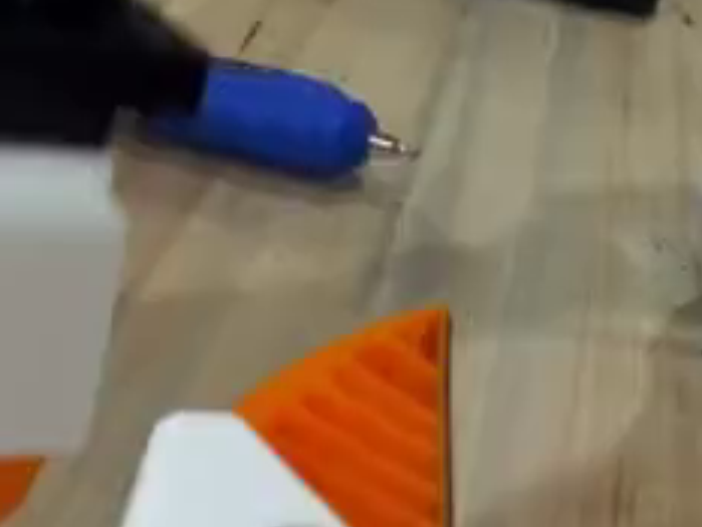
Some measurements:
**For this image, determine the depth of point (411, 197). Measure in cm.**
Its depth is about 54.2 cm.

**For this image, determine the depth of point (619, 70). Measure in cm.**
Its depth is about 70.1 cm.

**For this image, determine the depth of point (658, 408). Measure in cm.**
Its depth is about 43.2 cm.

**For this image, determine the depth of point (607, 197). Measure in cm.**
Its depth is about 56.7 cm.

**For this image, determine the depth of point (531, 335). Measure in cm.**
Its depth is about 46.2 cm.

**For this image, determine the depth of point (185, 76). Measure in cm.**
Its depth is about 20.8 cm.

